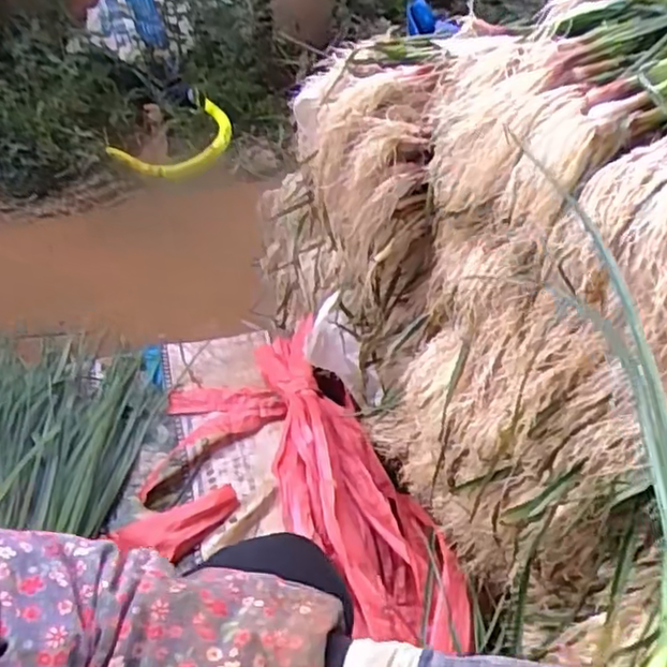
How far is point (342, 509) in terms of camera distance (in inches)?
36.91

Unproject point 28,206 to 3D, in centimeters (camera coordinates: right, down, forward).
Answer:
(-76.3, -31.8, 174.5)

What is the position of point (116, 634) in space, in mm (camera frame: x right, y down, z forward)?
(-112, 155, 360)

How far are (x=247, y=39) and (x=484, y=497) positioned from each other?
5.486 ft

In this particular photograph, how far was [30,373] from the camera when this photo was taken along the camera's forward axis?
4.060 feet

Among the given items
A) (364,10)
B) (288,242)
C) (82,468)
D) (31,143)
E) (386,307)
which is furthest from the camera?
(364,10)

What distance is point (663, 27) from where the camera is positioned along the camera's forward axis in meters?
0.704

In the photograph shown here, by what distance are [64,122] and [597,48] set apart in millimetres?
1460

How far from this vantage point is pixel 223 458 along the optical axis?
1.091 meters

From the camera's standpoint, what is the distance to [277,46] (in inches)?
79.78

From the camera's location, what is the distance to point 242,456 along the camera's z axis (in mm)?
1090

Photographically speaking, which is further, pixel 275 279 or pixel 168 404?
pixel 275 279

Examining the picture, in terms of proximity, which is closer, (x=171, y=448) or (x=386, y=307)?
(x=386, y=307)

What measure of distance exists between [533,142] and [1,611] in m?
0.536

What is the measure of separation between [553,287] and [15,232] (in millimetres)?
1499

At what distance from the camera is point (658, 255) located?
0.497m

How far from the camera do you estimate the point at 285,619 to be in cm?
37.6

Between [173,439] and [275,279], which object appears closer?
[173,439]

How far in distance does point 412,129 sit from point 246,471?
576 mm

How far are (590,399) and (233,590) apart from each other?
33.8cm

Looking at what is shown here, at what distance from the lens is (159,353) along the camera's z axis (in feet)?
4.302

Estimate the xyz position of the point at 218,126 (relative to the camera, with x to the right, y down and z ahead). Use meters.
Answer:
(-0.314, -0.566, 1.903)

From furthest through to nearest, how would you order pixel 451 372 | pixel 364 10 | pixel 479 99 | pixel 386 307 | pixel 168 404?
pixel 364 10, pixel 168 404, pixel 386 307, pixel 451 372, pixel 479 99
